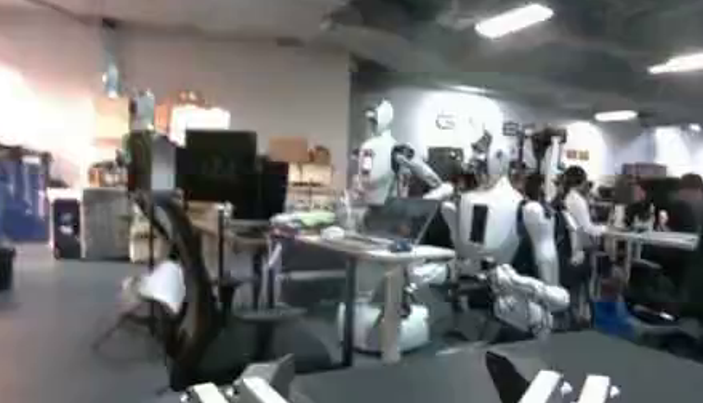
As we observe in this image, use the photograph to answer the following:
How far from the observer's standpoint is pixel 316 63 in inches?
247.03

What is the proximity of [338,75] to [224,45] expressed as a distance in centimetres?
131.7

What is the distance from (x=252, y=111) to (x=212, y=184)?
3.773 meters

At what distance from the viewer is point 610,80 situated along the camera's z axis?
6006 millimetres

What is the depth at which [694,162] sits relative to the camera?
5.851 metres

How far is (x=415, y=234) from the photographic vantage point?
2116 mm

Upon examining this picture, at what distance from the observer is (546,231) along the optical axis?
198.9cm

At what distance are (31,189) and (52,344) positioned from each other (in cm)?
298.9

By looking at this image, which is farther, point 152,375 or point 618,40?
point 618,40

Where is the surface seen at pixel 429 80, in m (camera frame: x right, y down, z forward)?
(0.913, -1.390, 6.188)

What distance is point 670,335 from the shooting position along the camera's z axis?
9.244ft

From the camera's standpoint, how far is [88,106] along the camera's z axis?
5730 millimetres

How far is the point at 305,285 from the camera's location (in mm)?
4040

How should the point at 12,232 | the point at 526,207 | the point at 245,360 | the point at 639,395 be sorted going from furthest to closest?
the point at 12,232, the point at 526,207, the point at 245,360, the point at 639,395

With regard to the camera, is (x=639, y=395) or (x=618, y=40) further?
(x=618, y=40)

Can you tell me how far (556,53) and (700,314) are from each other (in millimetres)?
4081

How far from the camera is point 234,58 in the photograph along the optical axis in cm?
608.1

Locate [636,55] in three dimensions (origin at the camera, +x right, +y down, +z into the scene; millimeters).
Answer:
(3248, -1664, 6002)

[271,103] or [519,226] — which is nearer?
[519,226]

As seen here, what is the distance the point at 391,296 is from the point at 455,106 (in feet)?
15.353

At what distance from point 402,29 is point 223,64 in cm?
208.8

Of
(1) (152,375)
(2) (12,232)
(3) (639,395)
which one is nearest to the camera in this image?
(3) (639,395)

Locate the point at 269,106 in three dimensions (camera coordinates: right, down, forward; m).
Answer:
(-0.929, -1.081, 6.165)
